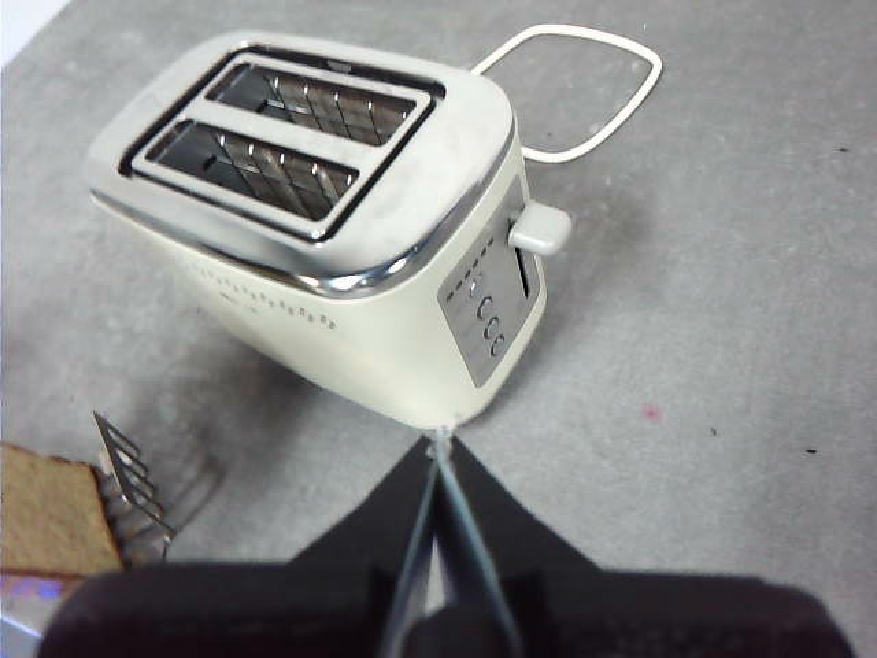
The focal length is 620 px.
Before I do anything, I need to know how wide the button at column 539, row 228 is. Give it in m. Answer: Around 0.028 m across.
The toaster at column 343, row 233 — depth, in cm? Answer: The camera is 28.8 cm from the toaster at column 343, row 233.
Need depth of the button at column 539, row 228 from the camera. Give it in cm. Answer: I'd say 32.1 cm.
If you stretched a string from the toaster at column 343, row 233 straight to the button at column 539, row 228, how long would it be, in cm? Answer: I'd say 10.2 cm.
